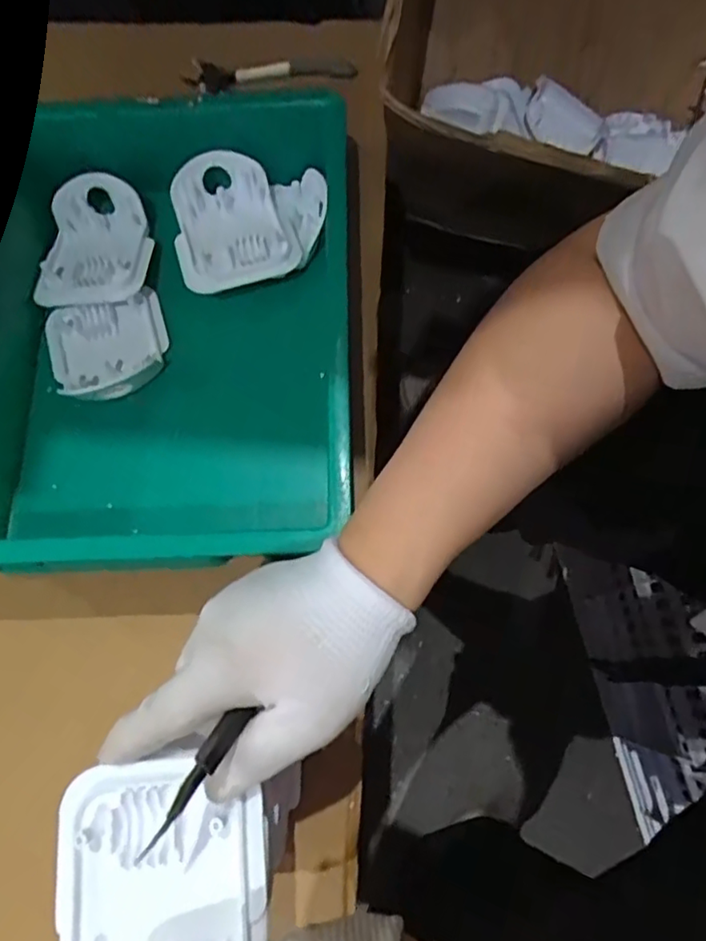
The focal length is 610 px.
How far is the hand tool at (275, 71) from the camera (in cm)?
50.3
